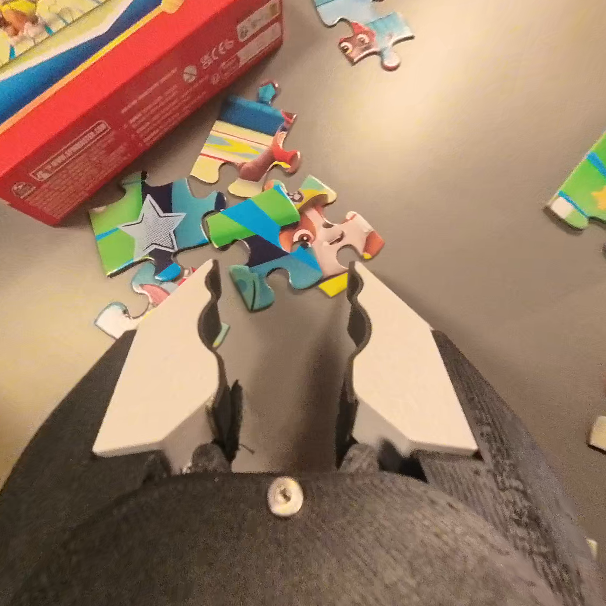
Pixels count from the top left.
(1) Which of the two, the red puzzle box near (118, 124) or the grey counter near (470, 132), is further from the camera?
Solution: grey counter
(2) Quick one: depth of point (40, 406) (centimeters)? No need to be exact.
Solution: 15
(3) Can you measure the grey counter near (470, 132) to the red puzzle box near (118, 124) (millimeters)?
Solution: 196
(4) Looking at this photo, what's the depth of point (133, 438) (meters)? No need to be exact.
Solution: 0.06
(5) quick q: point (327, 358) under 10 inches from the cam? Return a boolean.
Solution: true
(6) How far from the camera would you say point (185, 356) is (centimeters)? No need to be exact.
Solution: 8
